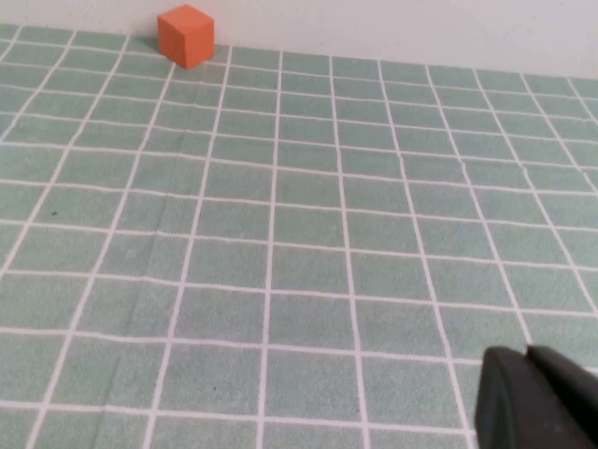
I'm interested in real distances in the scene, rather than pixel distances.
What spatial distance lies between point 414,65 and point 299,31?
0.127 metres

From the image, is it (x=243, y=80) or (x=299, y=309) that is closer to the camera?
(x=299, y=309)

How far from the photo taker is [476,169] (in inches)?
18.28

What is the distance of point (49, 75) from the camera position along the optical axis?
1.621 feet

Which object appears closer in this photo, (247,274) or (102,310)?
(102,310)

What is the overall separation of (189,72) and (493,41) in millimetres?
313

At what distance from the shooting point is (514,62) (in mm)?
603

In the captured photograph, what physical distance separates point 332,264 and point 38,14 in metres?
0.403

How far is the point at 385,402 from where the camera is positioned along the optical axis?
11.34 inches

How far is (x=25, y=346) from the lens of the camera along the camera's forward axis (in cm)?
28.5

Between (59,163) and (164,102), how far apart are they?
0.116 meters

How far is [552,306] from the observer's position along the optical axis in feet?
1.172

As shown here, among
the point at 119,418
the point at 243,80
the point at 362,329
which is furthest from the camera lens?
the point at 243,80

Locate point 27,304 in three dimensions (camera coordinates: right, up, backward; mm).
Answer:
(-141, -39, -305)

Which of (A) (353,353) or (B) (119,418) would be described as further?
(A) (353,353)

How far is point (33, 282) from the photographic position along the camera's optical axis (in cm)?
31.7

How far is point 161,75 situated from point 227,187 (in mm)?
175

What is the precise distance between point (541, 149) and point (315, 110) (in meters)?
0.202

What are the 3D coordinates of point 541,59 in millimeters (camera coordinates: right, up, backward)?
(264, 182, -603)

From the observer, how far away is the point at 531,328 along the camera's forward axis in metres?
0.340

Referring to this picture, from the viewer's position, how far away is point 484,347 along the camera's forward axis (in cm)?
32.5

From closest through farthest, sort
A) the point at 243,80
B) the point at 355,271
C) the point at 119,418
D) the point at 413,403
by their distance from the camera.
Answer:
the point at 119,418
the point at 413,403
the point at 355,271
the point at 243,80

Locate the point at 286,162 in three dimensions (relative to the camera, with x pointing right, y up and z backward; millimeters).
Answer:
(-4, 54, -438)
